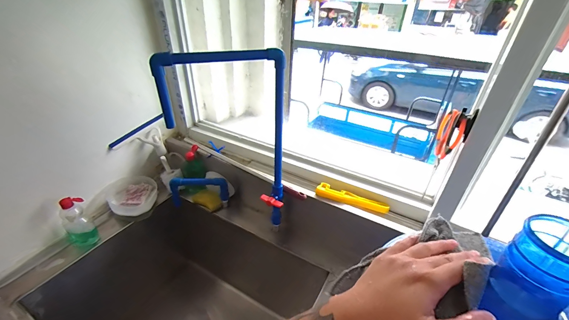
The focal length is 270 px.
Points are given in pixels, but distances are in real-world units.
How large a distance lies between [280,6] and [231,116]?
48.5cm

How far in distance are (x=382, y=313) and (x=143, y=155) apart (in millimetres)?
906

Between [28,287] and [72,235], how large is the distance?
13.8 cm

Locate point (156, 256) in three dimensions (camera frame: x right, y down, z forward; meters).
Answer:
(-0.467, 0.352, 0.972)

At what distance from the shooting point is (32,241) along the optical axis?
0.700 m

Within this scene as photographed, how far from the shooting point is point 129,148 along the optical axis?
2.843ft

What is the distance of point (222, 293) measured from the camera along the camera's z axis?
3.508ft

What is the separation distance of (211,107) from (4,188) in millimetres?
653

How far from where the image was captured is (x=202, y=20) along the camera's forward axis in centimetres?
94.0

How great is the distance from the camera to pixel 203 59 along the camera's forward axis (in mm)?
487

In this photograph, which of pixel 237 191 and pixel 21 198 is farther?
pixel 237 191

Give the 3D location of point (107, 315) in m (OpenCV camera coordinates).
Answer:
(-0.581, 0.510, 0.873)

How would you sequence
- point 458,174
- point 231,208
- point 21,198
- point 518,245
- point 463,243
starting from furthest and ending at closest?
point 231,208, point 21,198, point 458,174, point 463,243, point 518,245

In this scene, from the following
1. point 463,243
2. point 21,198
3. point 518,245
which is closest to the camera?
point 518,245

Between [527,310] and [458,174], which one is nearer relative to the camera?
[527,310]

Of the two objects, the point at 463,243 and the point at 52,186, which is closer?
the point at 463,243

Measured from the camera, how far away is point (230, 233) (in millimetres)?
1084

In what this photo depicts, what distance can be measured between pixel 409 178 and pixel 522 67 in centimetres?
82.5

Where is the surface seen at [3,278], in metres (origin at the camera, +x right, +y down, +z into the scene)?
(-0.666, 0.281, 0.631)

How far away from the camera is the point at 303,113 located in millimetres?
1937

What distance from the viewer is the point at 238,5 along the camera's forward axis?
983 millimetres

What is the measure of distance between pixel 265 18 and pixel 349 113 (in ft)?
5.698

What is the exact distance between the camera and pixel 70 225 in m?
0.702
